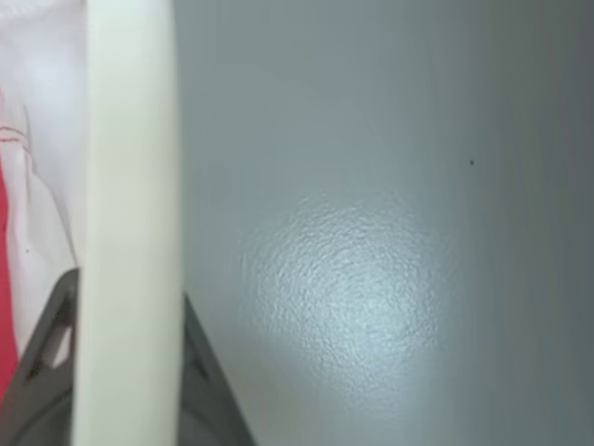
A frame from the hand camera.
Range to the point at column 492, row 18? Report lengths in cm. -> Approx. 22.1 cm.
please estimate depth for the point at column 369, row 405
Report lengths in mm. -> Approx. 203 mm.
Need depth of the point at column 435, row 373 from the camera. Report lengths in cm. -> Approx. 20.6 cm.
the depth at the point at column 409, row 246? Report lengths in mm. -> Approx. 210 mm.
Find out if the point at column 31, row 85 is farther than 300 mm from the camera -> No.
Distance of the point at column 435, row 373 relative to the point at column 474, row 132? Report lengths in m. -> Approx. 0.074 m.
